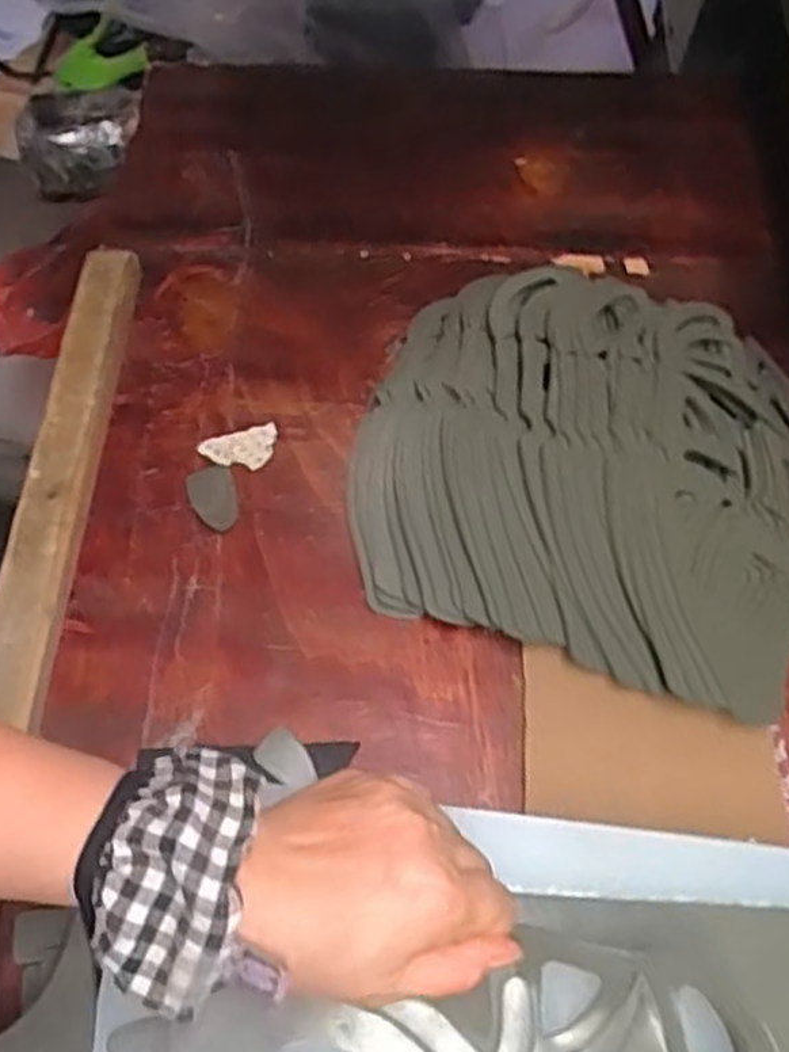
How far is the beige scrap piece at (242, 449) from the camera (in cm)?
53.9
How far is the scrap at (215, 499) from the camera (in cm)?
52.4
